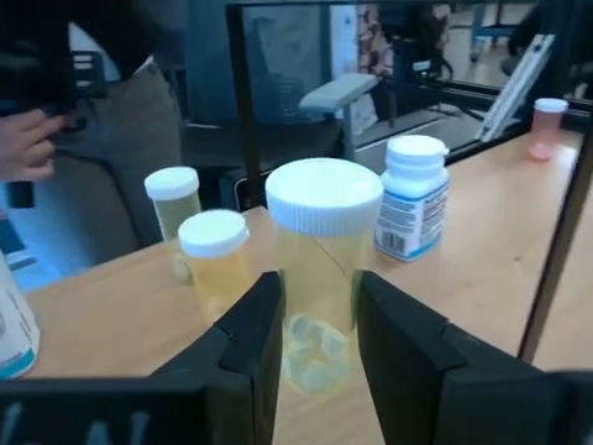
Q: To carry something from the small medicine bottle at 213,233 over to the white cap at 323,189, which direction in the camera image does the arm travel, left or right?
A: right
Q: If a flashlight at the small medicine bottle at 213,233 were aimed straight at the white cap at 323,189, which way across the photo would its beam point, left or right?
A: right
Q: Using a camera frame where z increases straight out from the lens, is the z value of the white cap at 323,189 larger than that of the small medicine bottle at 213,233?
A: no
